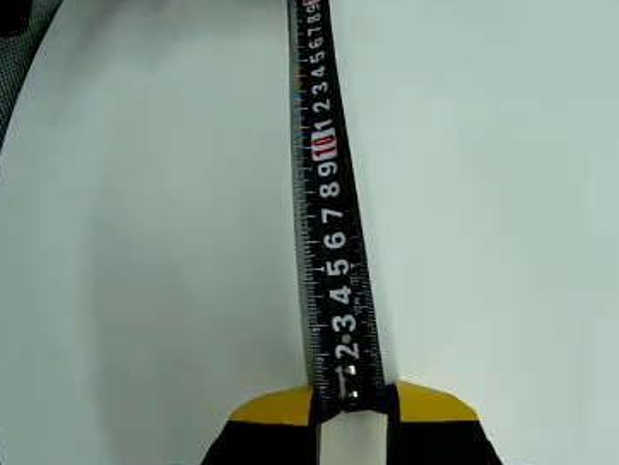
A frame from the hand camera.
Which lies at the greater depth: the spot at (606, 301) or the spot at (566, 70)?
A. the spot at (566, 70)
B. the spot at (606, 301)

A.

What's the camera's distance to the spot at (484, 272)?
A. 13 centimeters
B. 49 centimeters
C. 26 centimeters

A.

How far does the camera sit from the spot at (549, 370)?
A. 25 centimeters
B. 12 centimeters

B.

